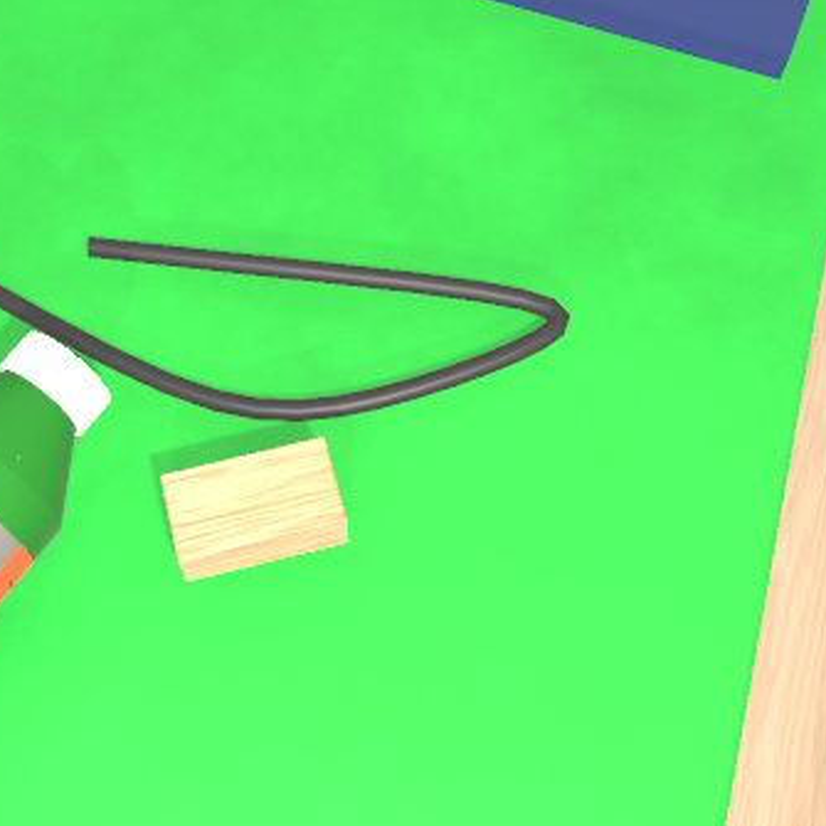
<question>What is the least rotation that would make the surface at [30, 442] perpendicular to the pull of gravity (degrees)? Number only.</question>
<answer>52</answer>
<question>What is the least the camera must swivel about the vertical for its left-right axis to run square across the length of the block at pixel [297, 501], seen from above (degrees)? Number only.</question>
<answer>72</answer>
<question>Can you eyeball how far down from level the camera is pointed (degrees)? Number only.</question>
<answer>63</answer>
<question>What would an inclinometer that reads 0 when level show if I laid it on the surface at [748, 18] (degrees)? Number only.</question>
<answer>0</answer>
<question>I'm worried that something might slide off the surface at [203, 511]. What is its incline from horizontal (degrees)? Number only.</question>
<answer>0</answer>
